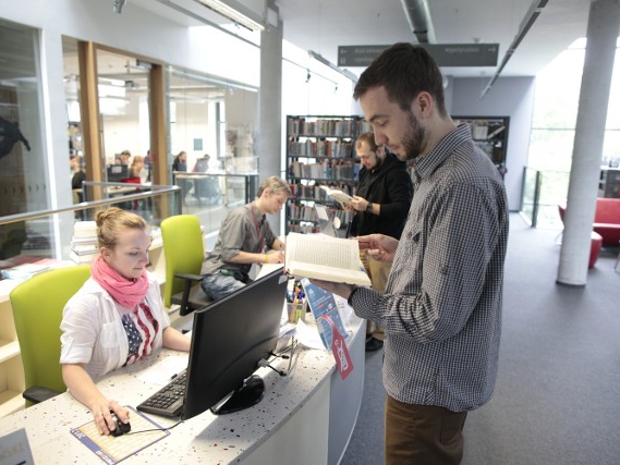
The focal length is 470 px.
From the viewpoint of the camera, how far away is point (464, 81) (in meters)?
13.3

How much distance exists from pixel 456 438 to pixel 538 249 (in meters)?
7.71

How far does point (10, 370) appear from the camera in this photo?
114 inches

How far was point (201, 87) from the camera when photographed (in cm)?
840

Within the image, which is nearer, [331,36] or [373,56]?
[373,56]

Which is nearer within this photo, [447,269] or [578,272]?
[447,269]

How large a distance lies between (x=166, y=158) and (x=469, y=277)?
7.05 m

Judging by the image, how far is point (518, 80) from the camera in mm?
12568

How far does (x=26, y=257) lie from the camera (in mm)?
3848

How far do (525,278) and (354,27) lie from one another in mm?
4752

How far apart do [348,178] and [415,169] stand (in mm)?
5621

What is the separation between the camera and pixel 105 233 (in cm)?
189

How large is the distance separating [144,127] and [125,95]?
54 cm

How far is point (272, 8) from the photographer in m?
6.39

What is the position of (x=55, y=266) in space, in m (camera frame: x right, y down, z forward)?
(-1.78, 0.24, 3.24)

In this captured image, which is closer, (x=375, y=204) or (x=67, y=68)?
(x=375, y=204)

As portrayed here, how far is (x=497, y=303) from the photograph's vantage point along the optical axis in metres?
1.30

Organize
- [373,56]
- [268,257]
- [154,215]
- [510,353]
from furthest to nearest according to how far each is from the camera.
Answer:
[373,56] > [154,215] > [510,353] > [268,257]

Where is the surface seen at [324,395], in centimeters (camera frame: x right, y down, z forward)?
(6, 68, 195)

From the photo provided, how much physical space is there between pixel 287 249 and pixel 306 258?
0.08 m

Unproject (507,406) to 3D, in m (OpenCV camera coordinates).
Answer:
(1.37, 1.21, 3.27)

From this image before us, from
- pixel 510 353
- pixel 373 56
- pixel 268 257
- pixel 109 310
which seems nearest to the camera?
pixel 109 310

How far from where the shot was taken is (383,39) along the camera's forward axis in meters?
8.71
